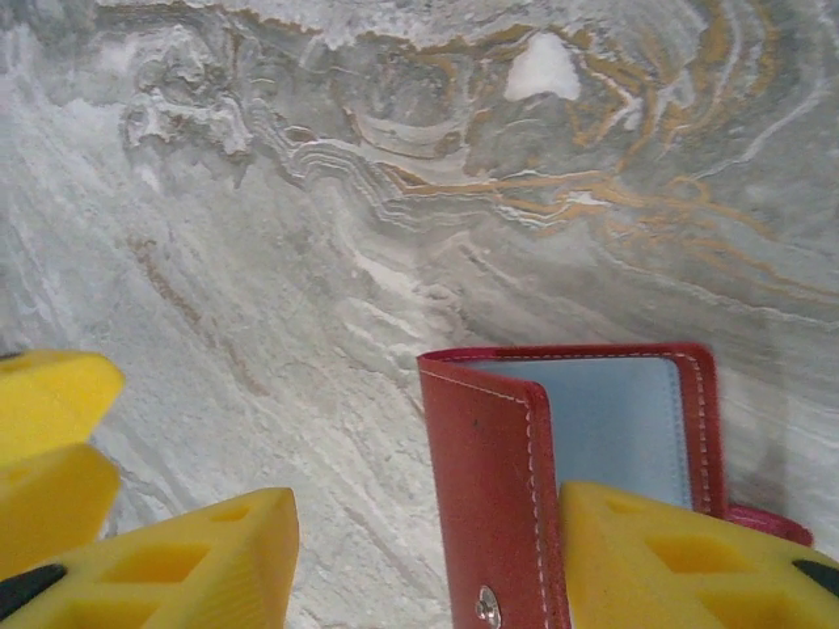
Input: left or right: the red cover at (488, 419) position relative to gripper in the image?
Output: Right.
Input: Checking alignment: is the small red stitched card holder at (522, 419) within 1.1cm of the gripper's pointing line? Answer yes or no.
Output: No.
